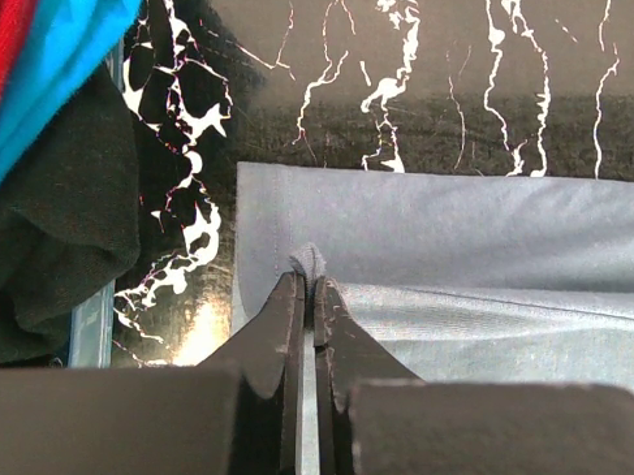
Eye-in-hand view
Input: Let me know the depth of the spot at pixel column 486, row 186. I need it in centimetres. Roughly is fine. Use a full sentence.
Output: The estimated depth of the spot at pixel column 486, row 186 from the camera is 23 centimetres.
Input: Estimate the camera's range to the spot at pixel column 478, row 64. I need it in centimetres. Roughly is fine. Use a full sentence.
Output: The spot at pixel column 478, row 64 sits 23 centimetres from the camera.
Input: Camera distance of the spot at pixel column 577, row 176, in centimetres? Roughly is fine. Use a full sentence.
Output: The z-distance from the camera to the spot at pixel column 577, row 176 is 23 centimetres.
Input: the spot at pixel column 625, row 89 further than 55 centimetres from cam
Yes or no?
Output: No.
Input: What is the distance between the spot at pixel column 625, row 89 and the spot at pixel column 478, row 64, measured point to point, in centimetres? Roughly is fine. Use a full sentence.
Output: The distance separating the spot at pixel column 625, row 89 and the spot at pixel column 478, row 64 is roughly 7 centimetres.
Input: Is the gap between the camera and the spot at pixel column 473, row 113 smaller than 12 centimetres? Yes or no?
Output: No.
